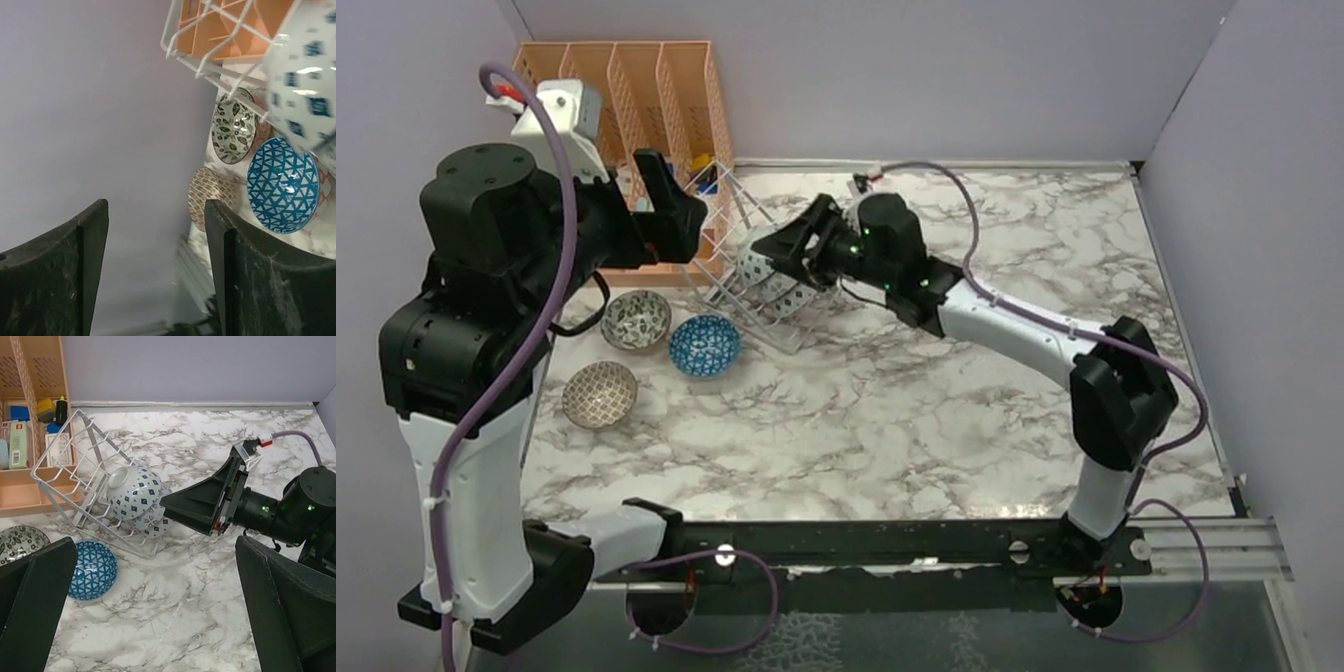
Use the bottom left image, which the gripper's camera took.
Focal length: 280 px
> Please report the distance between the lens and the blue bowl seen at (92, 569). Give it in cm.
Depth: 53.3 centimetres.
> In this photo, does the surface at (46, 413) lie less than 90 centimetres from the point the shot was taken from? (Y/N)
Y
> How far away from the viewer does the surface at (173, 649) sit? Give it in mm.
It's 558 millimetres away.
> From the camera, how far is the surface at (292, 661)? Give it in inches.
Its depth is about 3.3 inches.
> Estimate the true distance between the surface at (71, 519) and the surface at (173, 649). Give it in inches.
They're about 14.1 inches apart.
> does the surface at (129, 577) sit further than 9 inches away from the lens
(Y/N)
Y
